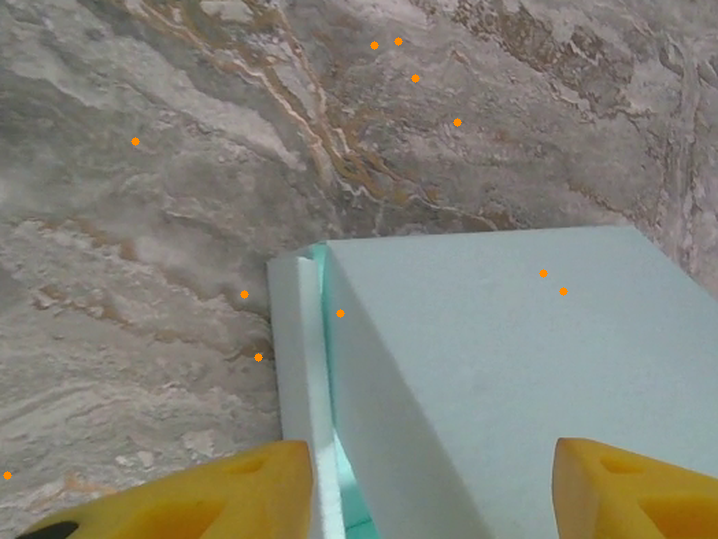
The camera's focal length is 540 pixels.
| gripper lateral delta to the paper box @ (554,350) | Right: 4 centimetres |
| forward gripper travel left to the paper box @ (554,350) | 6 centimetres |
